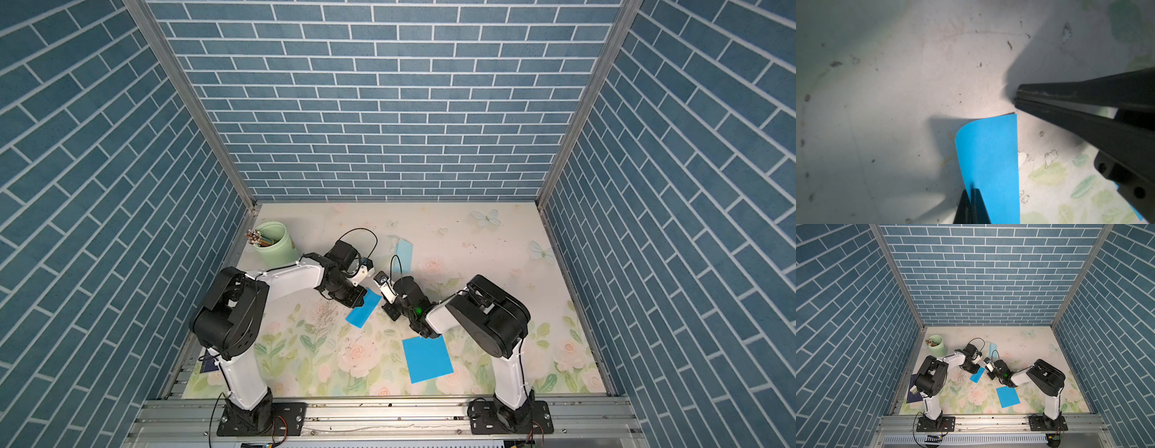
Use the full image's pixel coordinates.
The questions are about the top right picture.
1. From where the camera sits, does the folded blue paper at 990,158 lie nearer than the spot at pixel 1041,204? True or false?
True.
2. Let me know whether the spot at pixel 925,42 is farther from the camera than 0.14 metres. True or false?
False.
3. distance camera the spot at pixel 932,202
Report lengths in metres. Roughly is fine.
0.09
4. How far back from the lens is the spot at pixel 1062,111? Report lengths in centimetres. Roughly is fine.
7
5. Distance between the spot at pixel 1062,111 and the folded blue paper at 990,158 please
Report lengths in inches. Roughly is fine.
2
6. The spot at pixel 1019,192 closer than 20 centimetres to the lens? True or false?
True.
